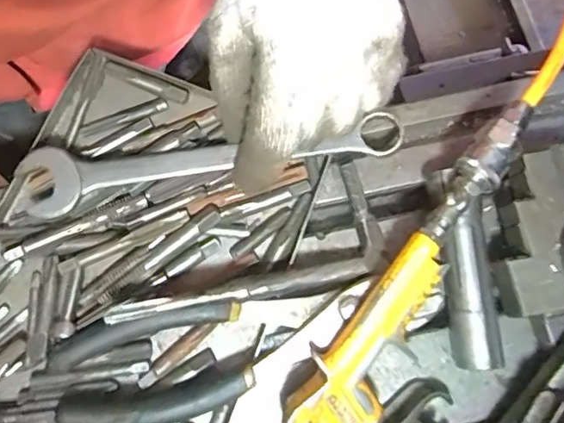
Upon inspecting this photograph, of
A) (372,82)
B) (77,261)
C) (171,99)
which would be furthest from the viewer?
(171,99)

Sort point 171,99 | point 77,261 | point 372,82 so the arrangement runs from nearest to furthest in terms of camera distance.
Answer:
1. point 372,82
2. point 77,261
3. point 171,99

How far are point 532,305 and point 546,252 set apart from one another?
1.10 inches

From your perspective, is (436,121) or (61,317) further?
(436,121)

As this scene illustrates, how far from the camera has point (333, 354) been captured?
0.270 meters

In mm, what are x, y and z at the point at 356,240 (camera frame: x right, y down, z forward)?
(43, 16, 320)

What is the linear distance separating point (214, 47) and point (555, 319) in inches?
9.18

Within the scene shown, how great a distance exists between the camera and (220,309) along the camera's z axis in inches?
11.08

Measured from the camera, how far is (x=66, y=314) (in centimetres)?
29.0

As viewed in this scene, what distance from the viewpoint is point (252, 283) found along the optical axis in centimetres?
28.2

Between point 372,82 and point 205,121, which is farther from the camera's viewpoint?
point 205,121

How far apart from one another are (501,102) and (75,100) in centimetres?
27.2

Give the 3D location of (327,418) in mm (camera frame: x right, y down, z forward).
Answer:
(21, 97, 269)

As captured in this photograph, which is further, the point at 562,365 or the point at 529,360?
the point at 529,360

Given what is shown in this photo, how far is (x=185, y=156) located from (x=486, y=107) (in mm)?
193

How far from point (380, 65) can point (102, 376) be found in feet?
0.720

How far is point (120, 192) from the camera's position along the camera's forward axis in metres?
0.307

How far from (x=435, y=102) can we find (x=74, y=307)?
0.807 ft

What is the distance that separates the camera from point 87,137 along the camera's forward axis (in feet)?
1.058

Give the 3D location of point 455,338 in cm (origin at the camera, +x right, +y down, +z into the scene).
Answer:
(9.1, 6.5, 29.5)

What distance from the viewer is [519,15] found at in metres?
0.529

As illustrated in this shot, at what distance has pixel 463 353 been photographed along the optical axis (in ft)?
0.949

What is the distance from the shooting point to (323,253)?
0.316 metres
